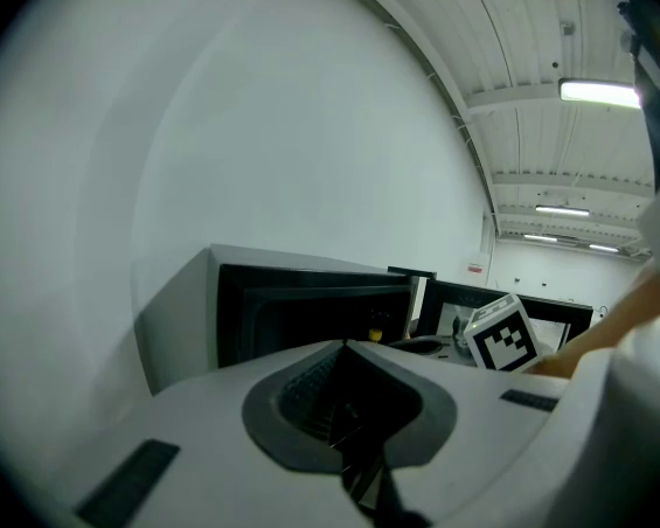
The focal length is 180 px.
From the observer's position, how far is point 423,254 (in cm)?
114.9

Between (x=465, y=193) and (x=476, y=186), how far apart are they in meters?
0.789

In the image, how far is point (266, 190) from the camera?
0.475 m

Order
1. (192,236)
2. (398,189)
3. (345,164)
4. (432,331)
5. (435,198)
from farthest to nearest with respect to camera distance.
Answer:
(435,198), (398,189), (345,164), (192,236), (432,331)

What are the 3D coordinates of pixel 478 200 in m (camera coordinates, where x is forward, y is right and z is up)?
(2.269, 2.453, 1.039)

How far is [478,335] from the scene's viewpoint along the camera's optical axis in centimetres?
12.7

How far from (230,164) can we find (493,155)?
132.84 inches

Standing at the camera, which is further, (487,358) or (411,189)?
(411,189)

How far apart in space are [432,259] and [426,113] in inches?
45.68

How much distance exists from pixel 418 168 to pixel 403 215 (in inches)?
14.79

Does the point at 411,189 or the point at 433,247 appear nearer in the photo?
the point at 411,189

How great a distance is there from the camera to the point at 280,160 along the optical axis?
47.9 cm

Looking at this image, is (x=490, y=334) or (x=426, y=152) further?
(x=426, y=152)

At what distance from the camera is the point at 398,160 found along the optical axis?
0.825m

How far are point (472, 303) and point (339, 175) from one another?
58.5cm

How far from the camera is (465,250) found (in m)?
1.954

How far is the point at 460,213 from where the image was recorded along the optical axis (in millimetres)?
1633

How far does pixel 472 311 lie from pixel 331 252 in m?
0.484

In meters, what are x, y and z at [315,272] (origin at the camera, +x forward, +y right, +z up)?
(0.200, -0.016, -0.010)

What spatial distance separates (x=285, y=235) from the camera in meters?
0.540

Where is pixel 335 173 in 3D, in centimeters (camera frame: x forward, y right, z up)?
(60.7, 1.9, 33.6)

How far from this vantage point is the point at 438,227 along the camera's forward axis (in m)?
1.262

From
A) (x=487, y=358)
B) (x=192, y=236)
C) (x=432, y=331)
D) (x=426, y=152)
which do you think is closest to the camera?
(x=487, y=358)
